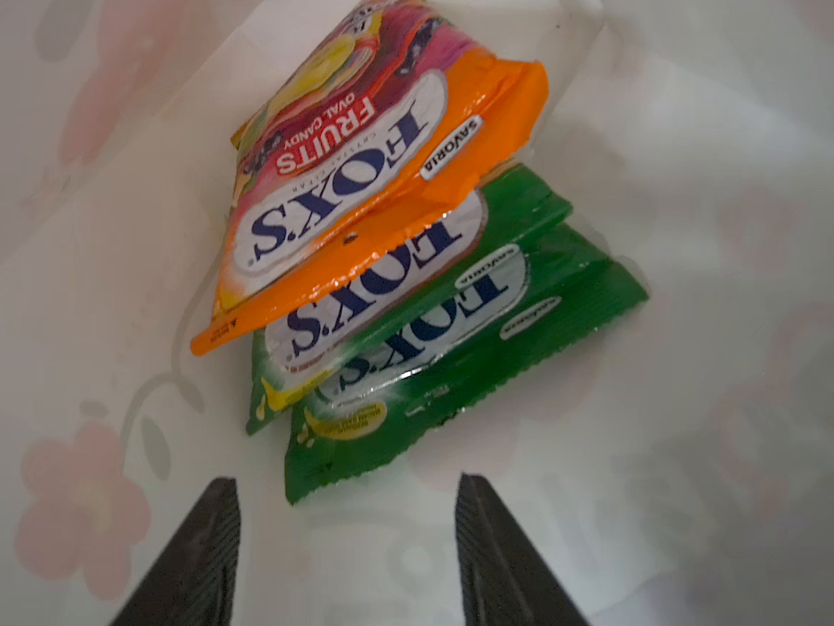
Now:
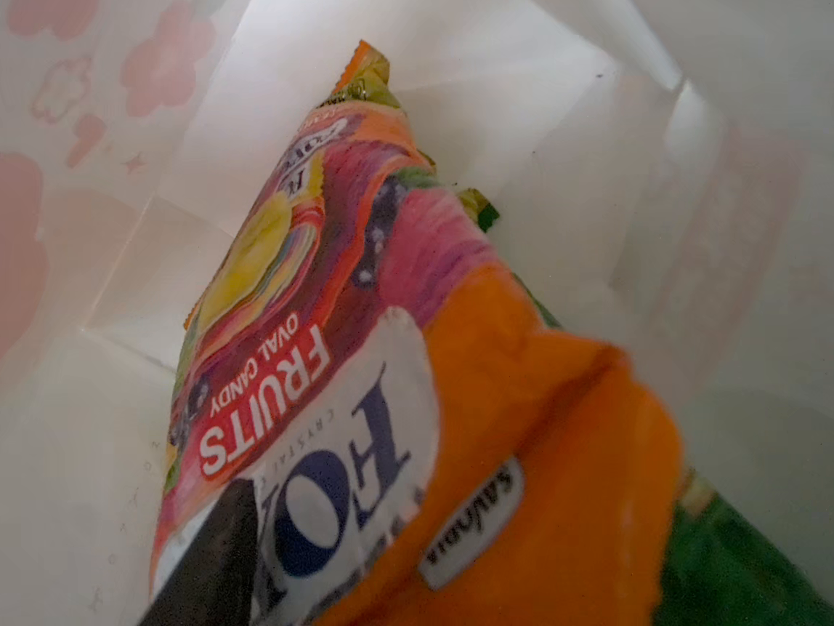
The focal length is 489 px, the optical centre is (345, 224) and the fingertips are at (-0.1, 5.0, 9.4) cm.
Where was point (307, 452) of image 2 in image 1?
[356, 152]
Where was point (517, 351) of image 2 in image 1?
[489, 71]
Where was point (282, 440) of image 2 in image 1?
[338, 152]
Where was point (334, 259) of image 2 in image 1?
[384, 64]
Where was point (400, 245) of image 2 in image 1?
[433, 45]
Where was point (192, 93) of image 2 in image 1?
out of view
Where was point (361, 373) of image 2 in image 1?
[397, 110]
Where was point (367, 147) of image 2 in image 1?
[414, 8]
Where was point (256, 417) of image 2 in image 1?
[318, 147]
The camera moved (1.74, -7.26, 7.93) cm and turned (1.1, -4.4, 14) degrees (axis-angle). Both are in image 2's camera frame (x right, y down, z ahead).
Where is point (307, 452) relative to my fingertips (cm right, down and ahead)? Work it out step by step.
In image 1: (356, 152)
Lens distortion: small, but non-square pixels can throw off triangulation
Depth by eye ~ 8.9 cm
Right of the camera ~ -0.7 cm
Down from the camera ~ 3.8 cm
From the fingertips = (right, down, depth) - fingertips = (-0.7, 3.8, 8.9) - (-0.1, 5.0, 9.4) = (-0.6, -1.2, -0.5) cm
Between the fingers? maybe
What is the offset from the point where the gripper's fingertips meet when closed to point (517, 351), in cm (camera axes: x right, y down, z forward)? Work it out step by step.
In image 1: (489, 71)
Lens distortion: small, but non-square pixels can throw off triangulation
Depth by eye ~ 7.6 cm
Right of the camera ~ 2.7 cm
Down from the camera ~ 1.8 cm
From the fingertips = (right, down, depth) - fingertips = (2.7, 1.8, 7.6) - (-0.1, 5.0, 9.4) = (2.8, -3.2, -1.8) cm
Between the fingers? no
